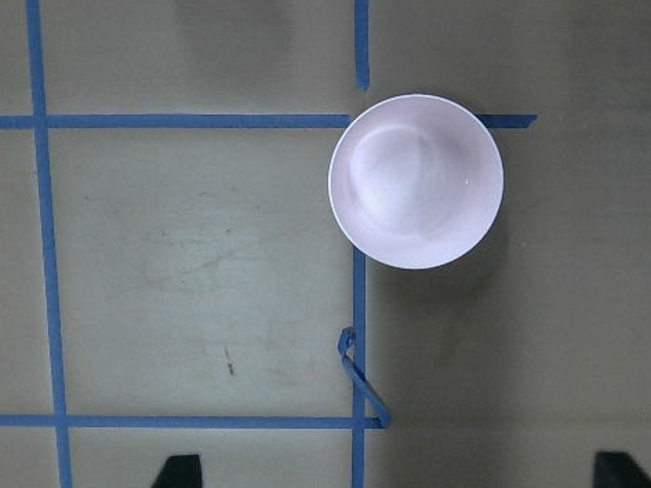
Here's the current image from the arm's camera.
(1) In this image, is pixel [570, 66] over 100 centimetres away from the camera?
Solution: no
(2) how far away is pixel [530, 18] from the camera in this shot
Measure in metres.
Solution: approximately 0.451 metres
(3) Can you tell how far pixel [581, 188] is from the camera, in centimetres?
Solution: approximately 47.2 centimetres
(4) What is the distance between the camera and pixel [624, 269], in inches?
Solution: approximately 18.9 inches
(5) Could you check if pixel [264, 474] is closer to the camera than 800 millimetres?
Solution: yes
